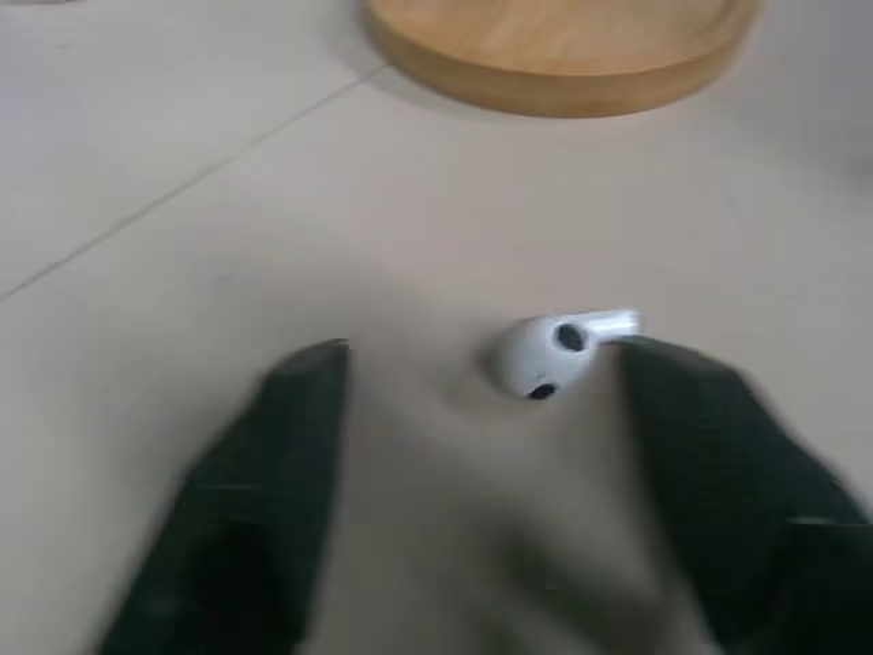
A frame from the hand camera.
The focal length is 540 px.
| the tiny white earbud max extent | 0.03 m |
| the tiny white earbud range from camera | 0.09 m |
